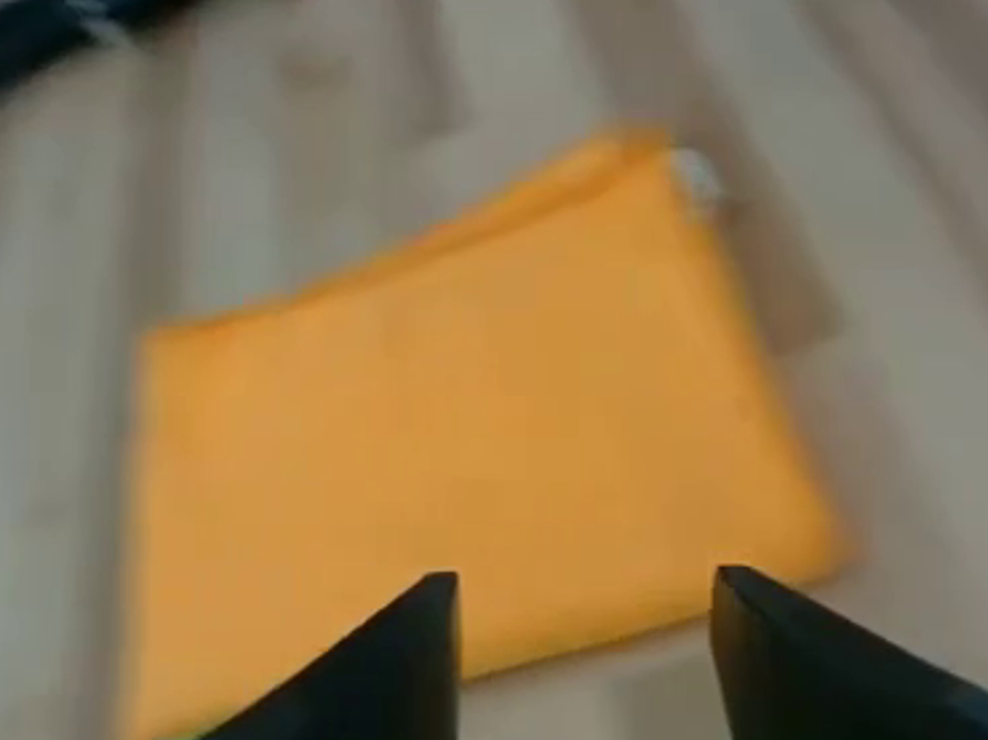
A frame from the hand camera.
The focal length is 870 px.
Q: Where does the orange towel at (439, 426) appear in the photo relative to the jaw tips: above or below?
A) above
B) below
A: A) above
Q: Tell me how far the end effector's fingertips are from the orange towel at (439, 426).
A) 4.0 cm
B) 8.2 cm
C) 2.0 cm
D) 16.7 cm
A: D) 16.7 cm
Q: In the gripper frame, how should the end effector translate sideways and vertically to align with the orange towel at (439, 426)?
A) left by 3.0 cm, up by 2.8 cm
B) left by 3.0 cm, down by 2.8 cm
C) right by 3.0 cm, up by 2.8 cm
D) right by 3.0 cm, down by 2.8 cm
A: B) left by 3.0 cm, down by 2.8 cm
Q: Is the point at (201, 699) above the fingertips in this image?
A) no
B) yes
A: A) no
